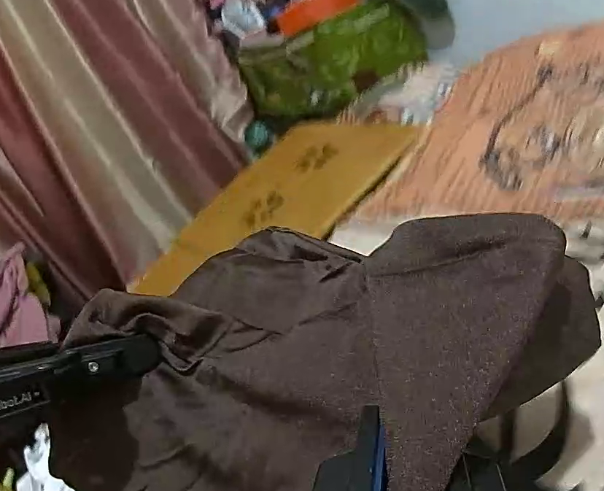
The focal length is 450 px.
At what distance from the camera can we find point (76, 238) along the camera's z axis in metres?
1.47

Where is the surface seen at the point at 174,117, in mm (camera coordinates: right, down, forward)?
(-488, -481, 1600)

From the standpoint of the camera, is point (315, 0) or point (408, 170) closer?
point (408, 170)

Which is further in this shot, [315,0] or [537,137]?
[315,0]

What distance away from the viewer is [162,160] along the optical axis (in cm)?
158.4

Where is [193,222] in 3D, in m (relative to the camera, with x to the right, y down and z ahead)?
(-0.202, -0.045, 0.820)

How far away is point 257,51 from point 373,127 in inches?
38.50

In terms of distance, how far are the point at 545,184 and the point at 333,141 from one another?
0.45m

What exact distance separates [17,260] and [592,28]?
1.50 metres

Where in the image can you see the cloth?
(284, 370)

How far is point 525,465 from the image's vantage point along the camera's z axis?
160 millimetres

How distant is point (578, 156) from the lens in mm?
399

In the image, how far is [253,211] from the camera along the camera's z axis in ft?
2.39

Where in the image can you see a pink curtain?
[14,71]

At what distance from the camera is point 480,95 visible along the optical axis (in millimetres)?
558

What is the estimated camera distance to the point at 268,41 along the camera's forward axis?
145.7 centimetres

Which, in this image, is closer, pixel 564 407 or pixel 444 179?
pixel 564 407

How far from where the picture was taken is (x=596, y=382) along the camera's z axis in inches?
6.85

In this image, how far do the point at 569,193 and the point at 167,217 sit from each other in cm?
144.1
